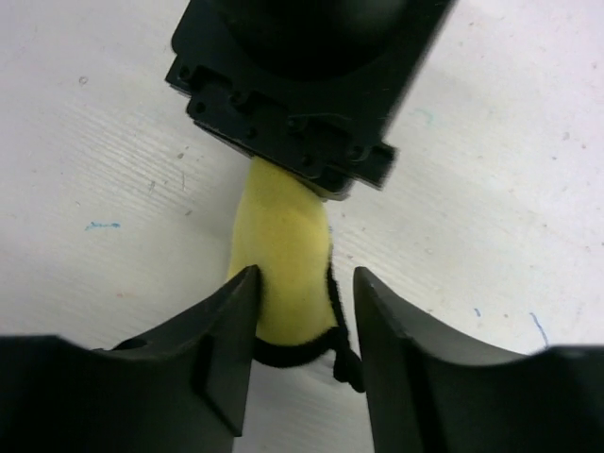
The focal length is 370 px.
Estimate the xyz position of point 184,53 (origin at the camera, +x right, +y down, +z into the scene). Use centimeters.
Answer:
(-4.0, -5.7, 11.6)

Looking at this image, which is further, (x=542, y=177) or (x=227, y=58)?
(x=542, y=177)

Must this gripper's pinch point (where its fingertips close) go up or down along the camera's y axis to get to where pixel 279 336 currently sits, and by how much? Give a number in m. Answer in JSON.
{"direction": "down", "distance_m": 0.021}

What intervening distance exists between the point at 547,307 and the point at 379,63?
0.206 m

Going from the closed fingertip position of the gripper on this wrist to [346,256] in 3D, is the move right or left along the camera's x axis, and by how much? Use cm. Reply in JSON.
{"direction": "right", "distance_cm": 2.2}

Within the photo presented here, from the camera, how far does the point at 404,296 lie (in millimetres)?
214

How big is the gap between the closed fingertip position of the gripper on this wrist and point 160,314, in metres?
0.086

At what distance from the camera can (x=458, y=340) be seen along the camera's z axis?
78 mm

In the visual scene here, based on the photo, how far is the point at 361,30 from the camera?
8.9 cm

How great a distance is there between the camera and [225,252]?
0.198 m

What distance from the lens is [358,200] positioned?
0.217m

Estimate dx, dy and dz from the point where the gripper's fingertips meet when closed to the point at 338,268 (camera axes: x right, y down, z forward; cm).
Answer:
(1.7, 0.2, 5.9)

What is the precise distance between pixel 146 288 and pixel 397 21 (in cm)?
16.2

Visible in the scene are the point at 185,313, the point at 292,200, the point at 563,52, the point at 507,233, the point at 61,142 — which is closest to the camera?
the point at 185,313

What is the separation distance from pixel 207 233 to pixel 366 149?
119 mm

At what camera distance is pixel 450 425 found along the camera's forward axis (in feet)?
0.190

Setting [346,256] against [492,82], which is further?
[492,82]

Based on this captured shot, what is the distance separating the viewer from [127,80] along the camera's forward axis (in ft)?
0.658

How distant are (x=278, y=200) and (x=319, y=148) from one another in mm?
32

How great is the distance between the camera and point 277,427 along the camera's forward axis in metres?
0.189

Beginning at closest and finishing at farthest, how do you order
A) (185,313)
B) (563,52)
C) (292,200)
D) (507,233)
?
(185,313), (292,200), (507,233), (563,52)

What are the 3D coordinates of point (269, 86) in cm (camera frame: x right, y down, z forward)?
(-1.2, -4.4, 11.0)

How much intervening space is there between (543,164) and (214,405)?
0.256m

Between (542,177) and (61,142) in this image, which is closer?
(61,142)

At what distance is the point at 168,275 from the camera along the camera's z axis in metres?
0.190

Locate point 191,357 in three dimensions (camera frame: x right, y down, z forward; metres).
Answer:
(-0.022, 0.023, 0.067)

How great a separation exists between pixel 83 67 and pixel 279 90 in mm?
150
